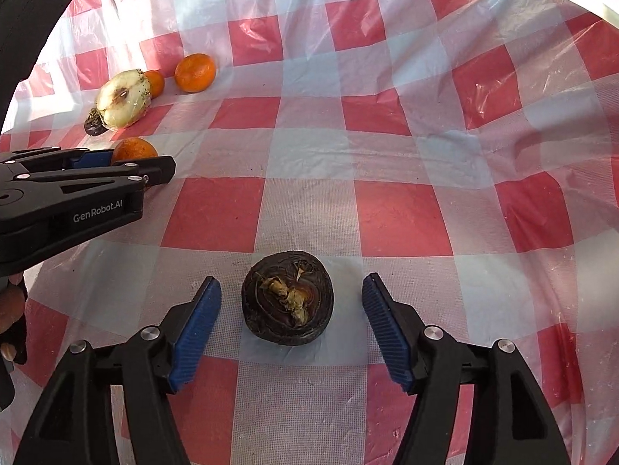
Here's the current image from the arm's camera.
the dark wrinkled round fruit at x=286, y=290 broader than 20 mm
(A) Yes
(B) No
A
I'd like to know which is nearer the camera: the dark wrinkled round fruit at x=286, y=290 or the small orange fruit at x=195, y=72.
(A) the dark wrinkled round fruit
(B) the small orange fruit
A
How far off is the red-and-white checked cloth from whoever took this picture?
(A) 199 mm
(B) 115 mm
A
